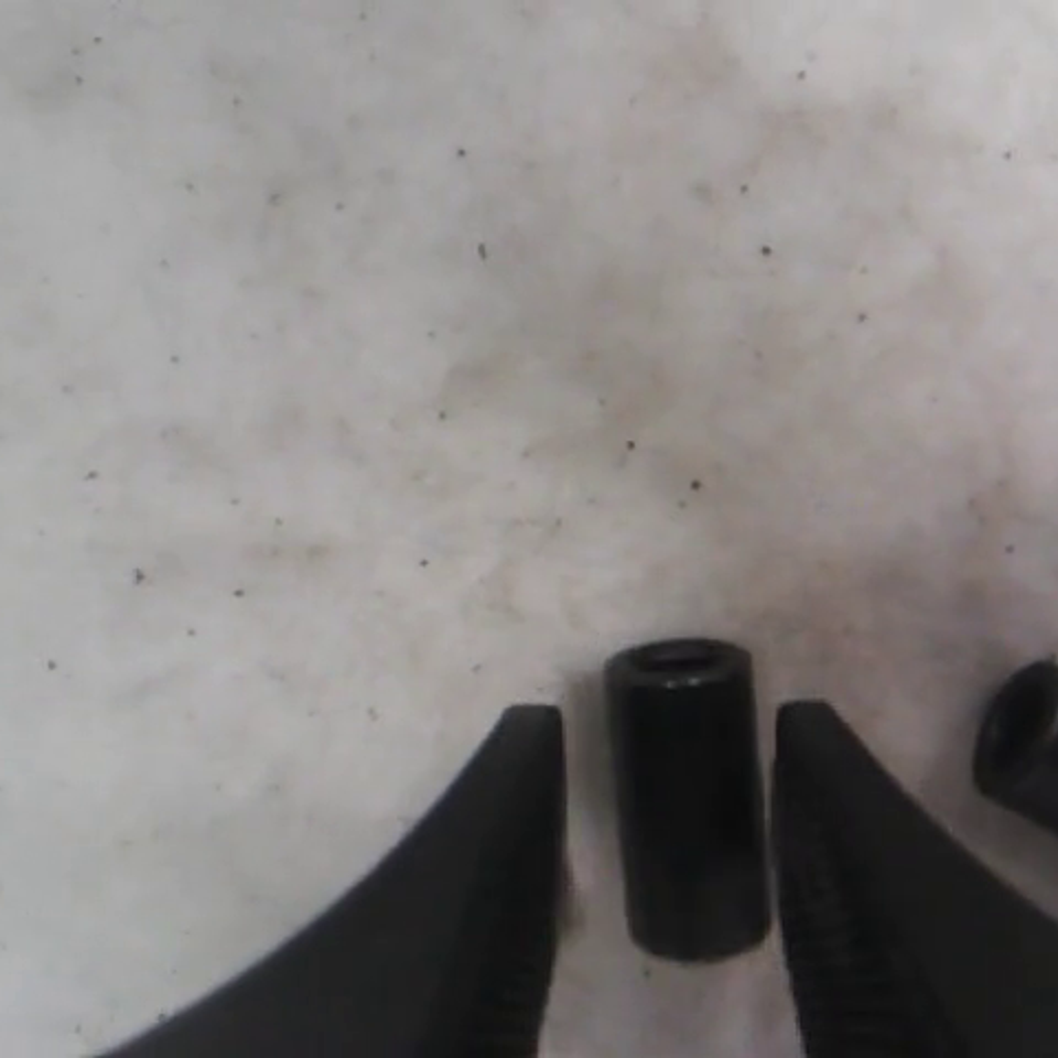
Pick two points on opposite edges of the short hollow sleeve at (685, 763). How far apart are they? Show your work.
Actual span ≈ 3.6 cm
Opposite edges: (674, 639), (703, 962)
Apparent span = √((703 − 674)² + (962 − 639)²) = 324 px
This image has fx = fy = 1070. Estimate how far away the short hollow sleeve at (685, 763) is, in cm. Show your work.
Depth = focal length × actual span / apparent span = 1070 × 3.6 / 324 = 11.9 cm
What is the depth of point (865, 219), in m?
0.128
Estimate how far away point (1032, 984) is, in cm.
6.7
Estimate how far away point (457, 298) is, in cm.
13.0
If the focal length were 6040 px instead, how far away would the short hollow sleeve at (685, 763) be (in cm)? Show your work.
Depth = focal length × actual span / apparent span = 6040 × 3.6 / 324 = 67.1 cm
